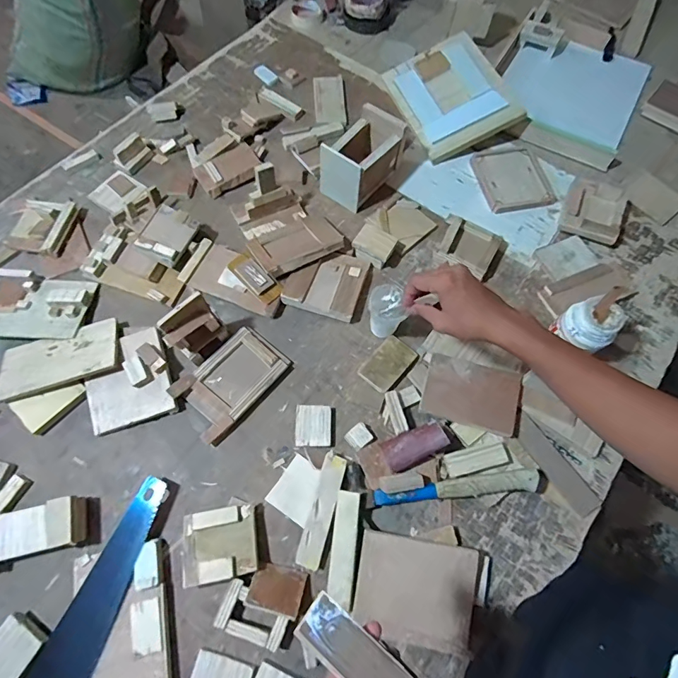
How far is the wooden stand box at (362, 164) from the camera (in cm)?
83.3
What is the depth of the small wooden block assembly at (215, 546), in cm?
59.4
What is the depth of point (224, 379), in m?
0.686
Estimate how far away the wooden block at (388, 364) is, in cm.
71.3
